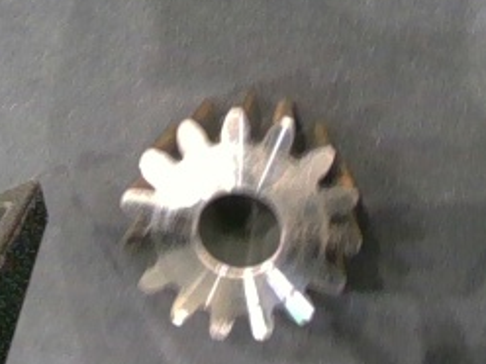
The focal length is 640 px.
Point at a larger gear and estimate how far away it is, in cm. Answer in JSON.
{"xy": [236, 181], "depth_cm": 10.7}
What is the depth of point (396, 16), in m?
0.120
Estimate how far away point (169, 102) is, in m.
0.129
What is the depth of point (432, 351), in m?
0.144
